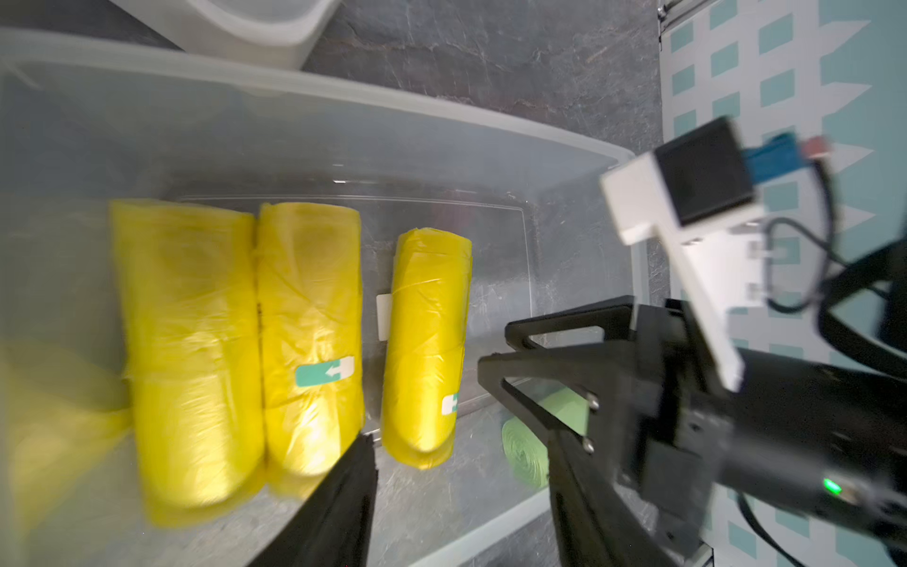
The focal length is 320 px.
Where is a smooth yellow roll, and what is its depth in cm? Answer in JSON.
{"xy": [181, 246], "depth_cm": 12.9}
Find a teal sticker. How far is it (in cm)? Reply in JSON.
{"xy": [313, 374], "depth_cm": 15.1}
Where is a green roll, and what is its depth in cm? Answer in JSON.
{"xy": [530, 450], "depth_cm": 24.1}
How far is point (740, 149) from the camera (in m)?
0.113
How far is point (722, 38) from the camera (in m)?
0.423
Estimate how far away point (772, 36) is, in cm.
38.0
